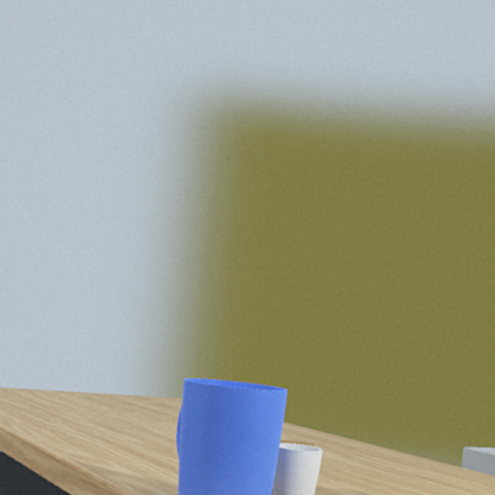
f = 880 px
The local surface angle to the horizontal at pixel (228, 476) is 86 degrees.
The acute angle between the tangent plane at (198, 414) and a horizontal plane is 88 degrees.
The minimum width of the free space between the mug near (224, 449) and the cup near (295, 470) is 2.2 cm.
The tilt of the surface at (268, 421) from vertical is 3 degrees.
